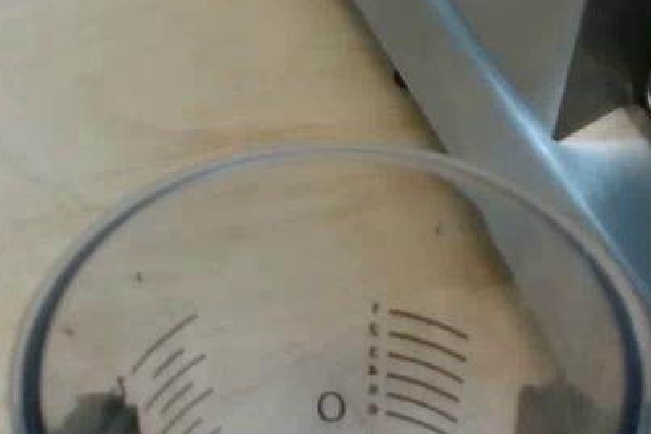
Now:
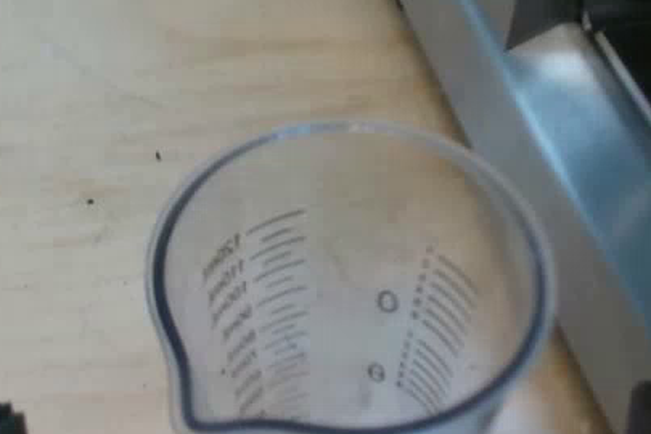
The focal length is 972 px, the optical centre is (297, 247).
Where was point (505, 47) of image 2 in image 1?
[553, 137]
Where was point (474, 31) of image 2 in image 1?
[508, 116]
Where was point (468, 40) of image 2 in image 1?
[500, 127]
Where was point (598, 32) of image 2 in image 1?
out of view
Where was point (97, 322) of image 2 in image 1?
out of view
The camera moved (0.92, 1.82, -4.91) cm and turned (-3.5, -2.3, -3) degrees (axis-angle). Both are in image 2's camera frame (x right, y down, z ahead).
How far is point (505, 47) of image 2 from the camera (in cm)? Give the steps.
Match in image 1: (553, 137)
Lens distortion: small
Without the rotation = (553, 137) rotated by (3.5, 2.3, 3) degrees = (605, 90)
Disparity in x = 605 - 505 = 100 px
Pixels from centre = 605 - 297 = 308 px
Depth = (focal length × move right - pixels from centre × move ahead) / disparity = (972 × 0.92 - 308 × (-4.91)) / 100 = (894.24 - (-1512.28)) / 100 = 2406.52 / 100 = 24.1 cm
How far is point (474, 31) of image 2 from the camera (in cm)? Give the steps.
Match in image 1: (508, 116)
Lens distortion: small
Without the rotation = (508, 116) rotated by (3.5, 2.3, 3) degrees = (560, 66)
Disparity in x = 560 - 474 = 86 px
Pixels from centre = 560 - 297 = 263 px
Depth = (focal length × move right - pixels from centre × move ahead) / disparity = (972 × 0.92 - 263 × (-4.91)) / 86 = (894.24 - (-1291.33)) / 86 = 2185.57 / 86 = 25.4 cm
